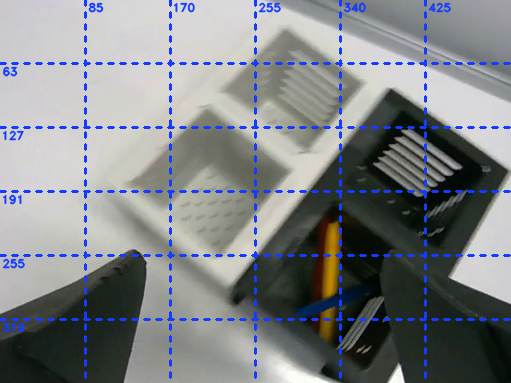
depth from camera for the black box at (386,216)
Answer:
about 27.1 cm
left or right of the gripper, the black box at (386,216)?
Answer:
right
